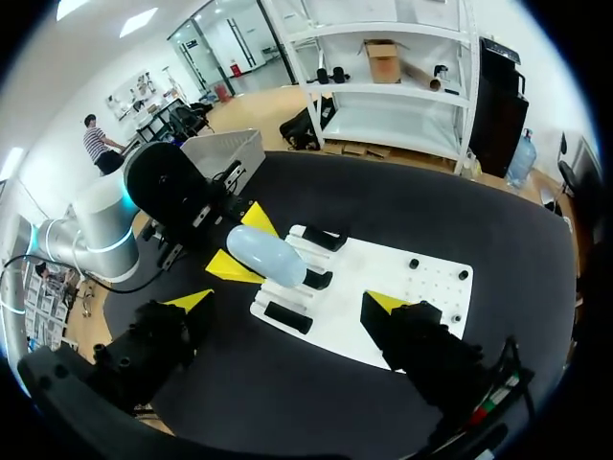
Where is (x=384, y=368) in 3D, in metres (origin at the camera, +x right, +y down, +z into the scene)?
(0.109, 0.176, 0.181)

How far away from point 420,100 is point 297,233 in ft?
5.636

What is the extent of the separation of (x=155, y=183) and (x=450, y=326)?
36.4cm

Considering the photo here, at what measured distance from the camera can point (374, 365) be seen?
18.6 cm

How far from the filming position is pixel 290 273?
119mm

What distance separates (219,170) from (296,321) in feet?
1.548

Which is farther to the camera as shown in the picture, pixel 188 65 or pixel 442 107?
pixel 188 65

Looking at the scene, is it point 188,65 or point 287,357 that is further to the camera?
point 188,65

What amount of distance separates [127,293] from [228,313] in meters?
0.352

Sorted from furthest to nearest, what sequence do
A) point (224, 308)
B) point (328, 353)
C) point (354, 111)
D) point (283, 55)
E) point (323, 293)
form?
point (283, 55) > point (354, 111) > point (224, 308) > point (323, 293) > point (328, 353)

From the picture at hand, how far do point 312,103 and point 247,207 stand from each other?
1.452m

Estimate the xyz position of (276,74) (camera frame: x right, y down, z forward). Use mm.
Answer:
(-340, -2747, 2977)

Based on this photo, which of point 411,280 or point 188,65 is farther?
point 188,65

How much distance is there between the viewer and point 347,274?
263 mm

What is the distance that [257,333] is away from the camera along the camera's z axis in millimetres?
256

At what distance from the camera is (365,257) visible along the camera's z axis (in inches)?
10.57

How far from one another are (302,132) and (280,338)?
64.13 inches

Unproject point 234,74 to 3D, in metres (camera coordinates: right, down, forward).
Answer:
(-1.211, -2.985, 3.105)

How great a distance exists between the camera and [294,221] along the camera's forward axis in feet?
1.137

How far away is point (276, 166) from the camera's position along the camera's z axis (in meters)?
0.453

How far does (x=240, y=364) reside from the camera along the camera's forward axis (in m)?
0.233

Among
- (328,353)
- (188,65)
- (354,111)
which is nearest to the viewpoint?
(328,353)

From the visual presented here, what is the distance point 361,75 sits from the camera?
109.1cm
